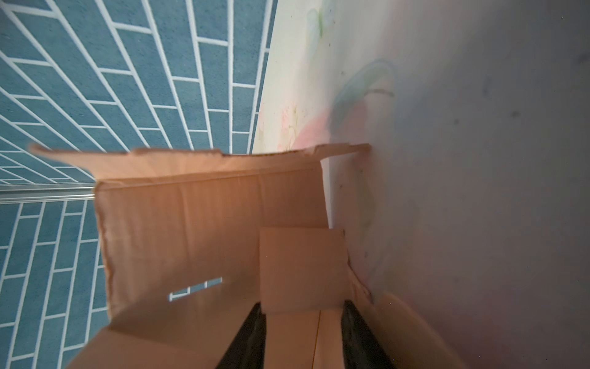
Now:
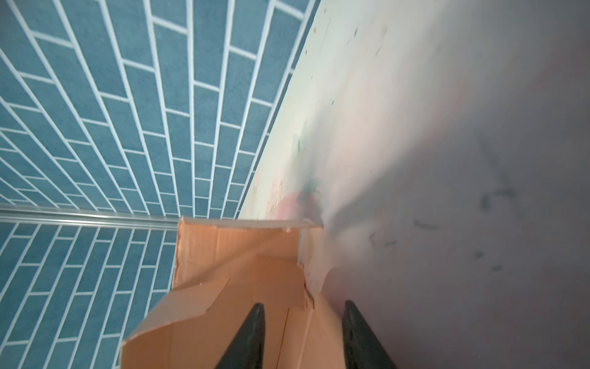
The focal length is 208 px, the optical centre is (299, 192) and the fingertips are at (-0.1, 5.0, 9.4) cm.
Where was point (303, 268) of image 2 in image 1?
[345, 236]
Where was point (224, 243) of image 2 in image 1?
[199, 213]
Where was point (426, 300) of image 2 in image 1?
out of view
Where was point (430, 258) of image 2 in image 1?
out of view
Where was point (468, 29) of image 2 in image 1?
out of view
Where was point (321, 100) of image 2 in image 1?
out of view
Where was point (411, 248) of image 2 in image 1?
out of view
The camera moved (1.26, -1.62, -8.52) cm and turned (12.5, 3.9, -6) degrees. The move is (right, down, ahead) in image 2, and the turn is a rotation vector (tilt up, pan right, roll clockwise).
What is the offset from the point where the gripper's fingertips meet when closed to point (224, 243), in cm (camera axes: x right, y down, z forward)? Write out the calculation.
Match in image 1: (199, 213)
Lens distortion: small
Without the rotation = (199, 213) rotated by (-12.5, -3.9, 6) degrees = (172, 250)
Parallax in x = 172 - 224 = -52 px
Pixels from centre = 172 - 299 = -127 px
Depth = (focal length * move right - pixels from centre * move ahead) / parallax = (208 * 1.26 - (-127) * (-8.52)) / (-52) = (262.08 - 1082.04) / (-52) = -819.96 / (-52) = 15.8 cm
Right of the camera ~ -5.7 cm
Down from the camera ~ 3.6 cm
From the fingertips = (right, down, depth) - fingertips = (-5.7, 3.6, 15.8) - (-0.1, 5.0, 9.4) = (-5.6, -1.4, 6.4) cm
Between the fingers? no
